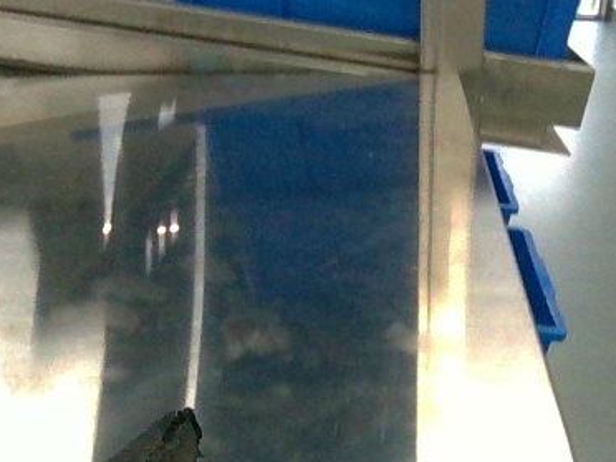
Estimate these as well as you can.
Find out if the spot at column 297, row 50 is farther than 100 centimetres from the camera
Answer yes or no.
no
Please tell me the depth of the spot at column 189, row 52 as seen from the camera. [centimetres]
That's 73.0 centimetres.
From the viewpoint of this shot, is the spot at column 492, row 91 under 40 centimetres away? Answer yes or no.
no
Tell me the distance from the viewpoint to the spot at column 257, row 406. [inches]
I'd estimate 10.3 inches.
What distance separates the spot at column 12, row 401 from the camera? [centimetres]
The camera is 27.5 centimetres from the spot at column 12, row 401.
